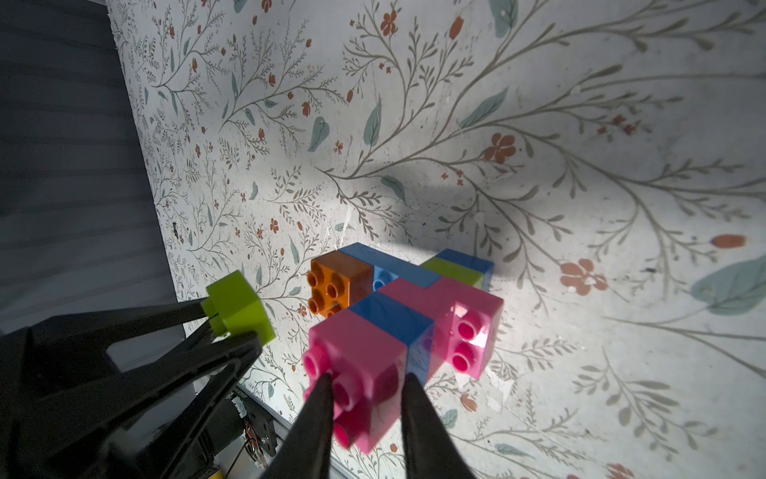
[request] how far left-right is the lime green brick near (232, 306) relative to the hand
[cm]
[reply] left by 7.2
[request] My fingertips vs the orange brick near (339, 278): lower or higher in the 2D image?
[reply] lower
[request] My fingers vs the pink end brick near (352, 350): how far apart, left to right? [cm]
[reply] left by 0.7
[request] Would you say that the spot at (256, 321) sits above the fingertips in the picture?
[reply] yes
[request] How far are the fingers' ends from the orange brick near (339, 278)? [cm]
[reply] 5.7
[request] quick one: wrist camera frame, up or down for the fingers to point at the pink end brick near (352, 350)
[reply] up
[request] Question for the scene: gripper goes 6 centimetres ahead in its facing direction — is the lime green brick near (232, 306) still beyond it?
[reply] no
